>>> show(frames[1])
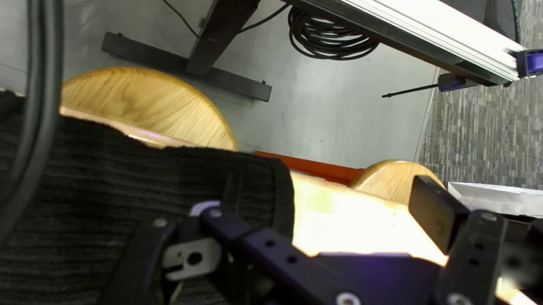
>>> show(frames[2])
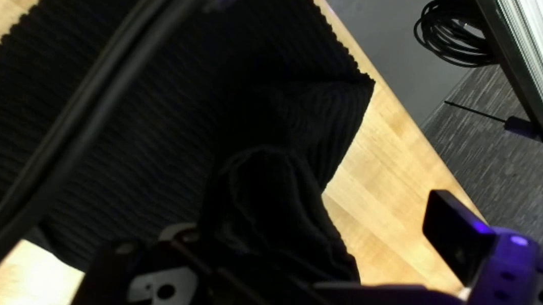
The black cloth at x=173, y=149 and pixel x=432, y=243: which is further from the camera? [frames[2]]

The black cloth at x=173, y=149 is more distant.

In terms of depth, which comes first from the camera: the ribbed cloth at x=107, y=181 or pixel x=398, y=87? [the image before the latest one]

Going with the ribbed cloth at x=107, y=181.

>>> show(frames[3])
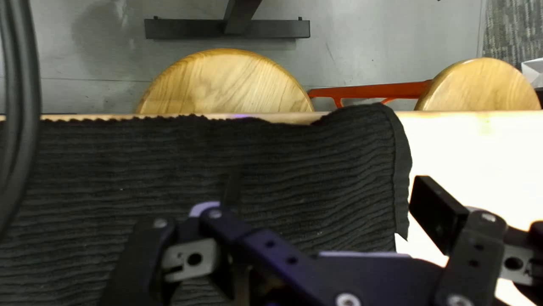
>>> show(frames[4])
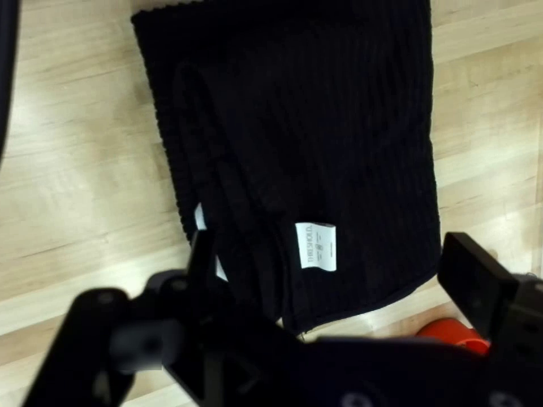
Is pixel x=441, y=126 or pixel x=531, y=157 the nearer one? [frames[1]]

pixel x=441, y=126

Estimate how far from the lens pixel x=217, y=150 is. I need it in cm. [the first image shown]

About 17.7 cm from the camera.

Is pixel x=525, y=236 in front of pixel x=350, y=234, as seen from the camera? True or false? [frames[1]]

True.

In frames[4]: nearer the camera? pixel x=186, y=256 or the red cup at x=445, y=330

That's pixel x=186, y=256.

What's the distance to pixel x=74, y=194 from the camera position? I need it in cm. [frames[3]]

The depth is 19.6 cm.

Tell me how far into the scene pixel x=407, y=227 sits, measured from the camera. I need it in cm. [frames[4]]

It's roughly 32.0 cm from the lens.

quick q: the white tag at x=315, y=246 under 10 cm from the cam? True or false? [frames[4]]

False.

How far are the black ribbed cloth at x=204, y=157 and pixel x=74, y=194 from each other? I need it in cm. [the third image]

Looks like 8.4 cm.

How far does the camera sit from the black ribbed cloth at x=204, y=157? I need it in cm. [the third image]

Close to 20.5 cm.

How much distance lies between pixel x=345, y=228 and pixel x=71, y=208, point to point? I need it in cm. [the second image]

roughly 23.5 cm

